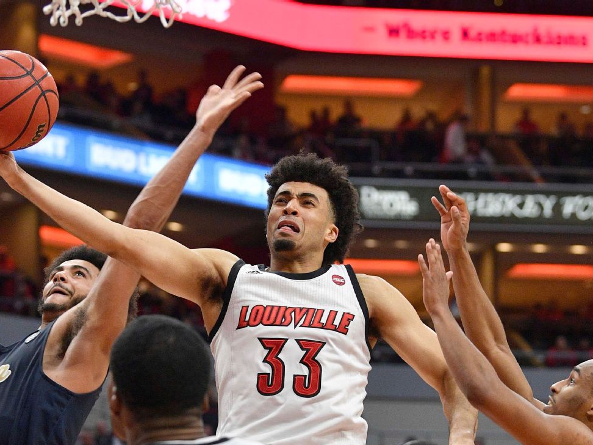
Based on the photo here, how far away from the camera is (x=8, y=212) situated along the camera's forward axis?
22090mm

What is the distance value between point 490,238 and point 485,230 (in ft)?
5.66

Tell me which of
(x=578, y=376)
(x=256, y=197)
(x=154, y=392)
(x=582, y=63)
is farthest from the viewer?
(x=582, y=63)

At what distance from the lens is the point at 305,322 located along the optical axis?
4.33 metres

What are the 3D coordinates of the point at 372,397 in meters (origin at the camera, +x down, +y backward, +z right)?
(3.36, -20.44, 1.46)

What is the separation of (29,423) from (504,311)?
25.6 m

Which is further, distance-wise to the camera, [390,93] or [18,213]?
[390,93]

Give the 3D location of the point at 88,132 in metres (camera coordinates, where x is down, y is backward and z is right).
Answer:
(-1.68, -19.67, -3.87)

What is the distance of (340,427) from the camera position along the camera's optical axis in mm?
4232

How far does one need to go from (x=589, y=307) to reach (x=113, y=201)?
15522 mm

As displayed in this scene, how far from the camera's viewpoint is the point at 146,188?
4.39 meters

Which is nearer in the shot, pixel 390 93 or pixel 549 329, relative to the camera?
pixel 549 329

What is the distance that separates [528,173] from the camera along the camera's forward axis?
2248 centimetres

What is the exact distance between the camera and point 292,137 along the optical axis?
22.7 meters

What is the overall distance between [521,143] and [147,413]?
75.2 ft

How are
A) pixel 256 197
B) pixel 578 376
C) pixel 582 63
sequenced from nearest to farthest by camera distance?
pixel 578 376, pixel 256 197, pixel 582 63

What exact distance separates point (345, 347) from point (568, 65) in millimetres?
23714

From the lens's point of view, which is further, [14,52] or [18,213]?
[18,213]

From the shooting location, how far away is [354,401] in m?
4.33

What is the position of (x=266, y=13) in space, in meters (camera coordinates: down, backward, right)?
(-4.64, -23.59, -0.67)

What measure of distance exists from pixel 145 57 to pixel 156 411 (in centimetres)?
2359

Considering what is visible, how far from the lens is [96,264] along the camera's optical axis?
5.26 metres

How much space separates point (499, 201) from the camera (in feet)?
72.4
